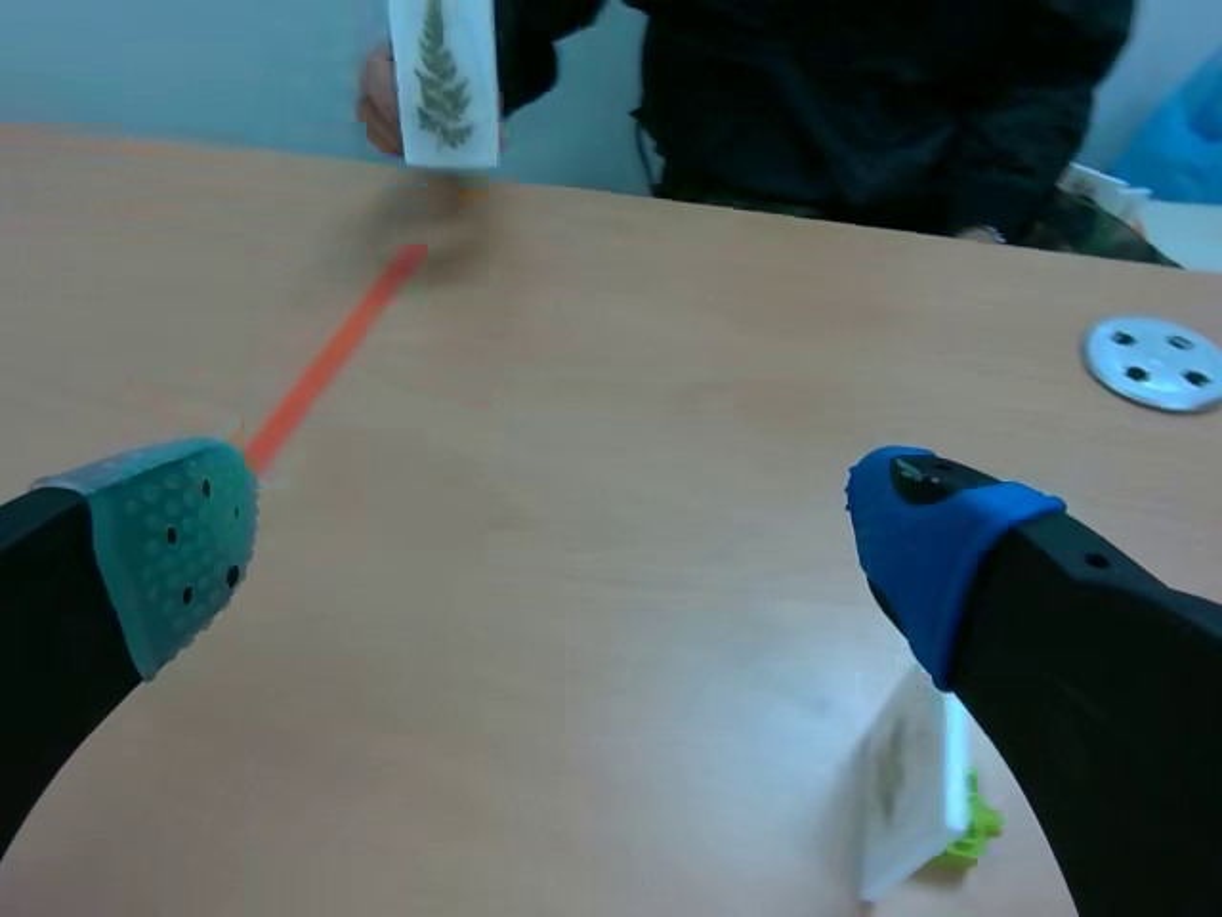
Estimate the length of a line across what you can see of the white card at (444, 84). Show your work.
Real size ≈ 5.7 cm
Endpoints: (397, 87), (496, 82)
Apparent size = √((496 - 397)² + (87 - 82)²) = 99 px
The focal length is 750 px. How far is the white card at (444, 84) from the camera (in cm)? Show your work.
Depth = focal length × real size / apparent size = 750 × 5.7 / 99 = 43.2 cm
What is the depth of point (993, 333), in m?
0.46
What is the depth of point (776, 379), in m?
0.45
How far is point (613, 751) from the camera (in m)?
0.31
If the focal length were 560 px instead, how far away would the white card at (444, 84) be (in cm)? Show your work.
Depth = focal length × real size / apparent size = 560 × 5.7 / 99 = 32.2 cm
